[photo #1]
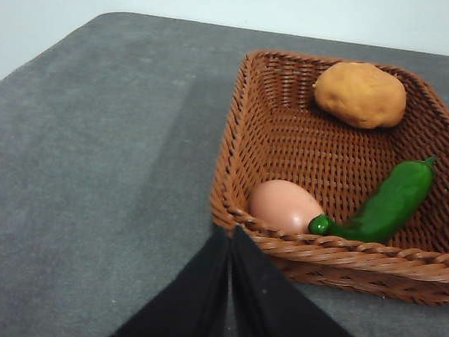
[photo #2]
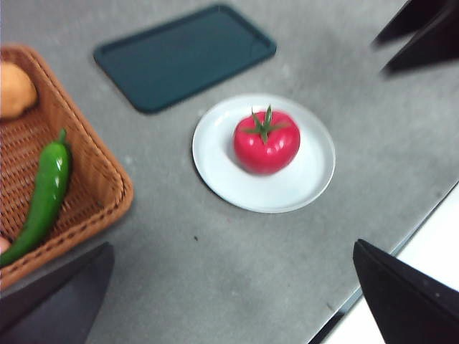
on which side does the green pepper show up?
left
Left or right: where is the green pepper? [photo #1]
right
